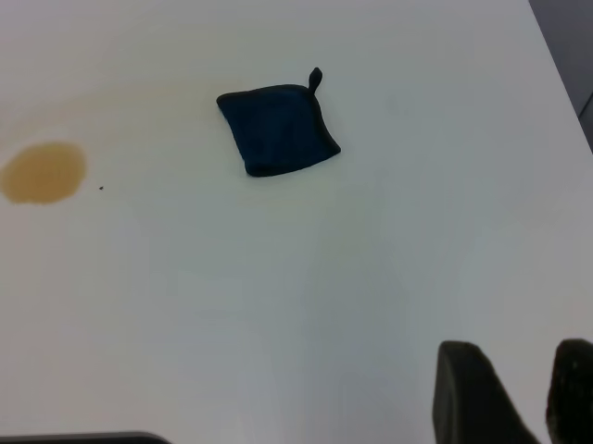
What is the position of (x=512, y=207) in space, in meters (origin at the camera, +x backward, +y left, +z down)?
(-0.565, -0.220, -0.019)

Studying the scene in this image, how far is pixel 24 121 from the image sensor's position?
63.0 cm

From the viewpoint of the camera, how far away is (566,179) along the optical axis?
58.3cm

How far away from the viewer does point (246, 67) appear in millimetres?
674

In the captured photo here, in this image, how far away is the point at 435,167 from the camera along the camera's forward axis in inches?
23.32

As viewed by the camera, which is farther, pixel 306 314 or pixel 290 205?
pixel 290 205

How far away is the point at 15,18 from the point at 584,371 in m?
0.791

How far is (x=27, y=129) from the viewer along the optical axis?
0.624 metres

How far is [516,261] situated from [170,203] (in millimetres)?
341

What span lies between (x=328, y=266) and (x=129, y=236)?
0.196m

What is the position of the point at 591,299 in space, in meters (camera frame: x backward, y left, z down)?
(-0.512, -0.270, 0.065)

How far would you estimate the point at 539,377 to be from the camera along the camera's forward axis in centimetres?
47.3

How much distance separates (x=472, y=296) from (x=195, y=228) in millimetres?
268

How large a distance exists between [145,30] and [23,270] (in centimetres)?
34.4

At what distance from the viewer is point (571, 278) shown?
523 mm

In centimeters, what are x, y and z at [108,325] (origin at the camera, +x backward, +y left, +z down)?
(-50.2, 16.2, 8.7)

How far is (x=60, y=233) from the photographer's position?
55.2 cm

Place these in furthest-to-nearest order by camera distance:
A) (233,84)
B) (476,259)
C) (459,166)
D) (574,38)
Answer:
(574,38) > (233,84) > (459,166) > (476,259)

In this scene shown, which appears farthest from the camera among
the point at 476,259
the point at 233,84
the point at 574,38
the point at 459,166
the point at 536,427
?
the point at 574,38

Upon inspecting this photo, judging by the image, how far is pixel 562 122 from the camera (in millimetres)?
625

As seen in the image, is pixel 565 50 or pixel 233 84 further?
pixel 565 50

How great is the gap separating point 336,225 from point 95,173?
257 millimetres

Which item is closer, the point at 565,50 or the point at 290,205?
the point at 290,205
